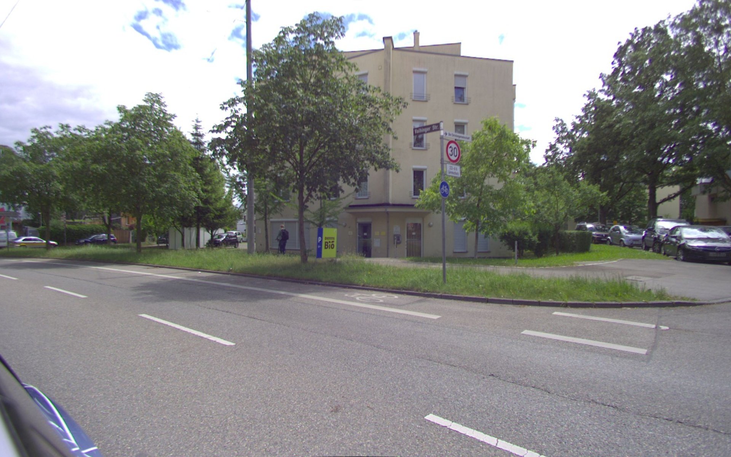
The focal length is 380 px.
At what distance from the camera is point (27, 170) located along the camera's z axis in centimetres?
2390

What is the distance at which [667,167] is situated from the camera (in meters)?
38.1

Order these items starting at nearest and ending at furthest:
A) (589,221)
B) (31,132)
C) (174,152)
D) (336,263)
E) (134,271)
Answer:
(336,263) < (134,271) < (174,152) < (31,132) < (589,221)

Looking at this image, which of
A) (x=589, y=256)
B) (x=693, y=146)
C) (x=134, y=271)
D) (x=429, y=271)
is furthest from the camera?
(x=693, y=146)

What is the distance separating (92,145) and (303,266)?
517 inches

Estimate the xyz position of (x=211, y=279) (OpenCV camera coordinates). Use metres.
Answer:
(-5.05, 1.73, 12.97)

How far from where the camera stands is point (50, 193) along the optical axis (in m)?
25.3

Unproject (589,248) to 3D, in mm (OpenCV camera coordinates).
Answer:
(11802, 1057, 19506)

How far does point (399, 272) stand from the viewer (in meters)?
11.3

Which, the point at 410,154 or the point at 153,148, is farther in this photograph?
the point at 410,154

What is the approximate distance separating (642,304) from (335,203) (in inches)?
569

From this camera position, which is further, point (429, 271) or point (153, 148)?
point (153, 148)

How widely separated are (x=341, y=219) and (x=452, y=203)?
984cm

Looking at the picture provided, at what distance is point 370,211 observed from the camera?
70.7ft

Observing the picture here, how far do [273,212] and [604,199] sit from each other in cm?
1919

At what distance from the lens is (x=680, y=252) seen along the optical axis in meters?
14.7

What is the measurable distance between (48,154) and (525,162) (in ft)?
103

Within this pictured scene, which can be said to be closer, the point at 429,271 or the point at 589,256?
the point at 429,271

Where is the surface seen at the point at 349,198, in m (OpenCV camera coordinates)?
(-0.64, -1.75, 23.82)

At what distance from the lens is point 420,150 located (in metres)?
23.0

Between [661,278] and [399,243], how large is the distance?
13.3 metres

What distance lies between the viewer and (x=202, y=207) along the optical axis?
79.2ft

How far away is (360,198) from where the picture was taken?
23.6 meters
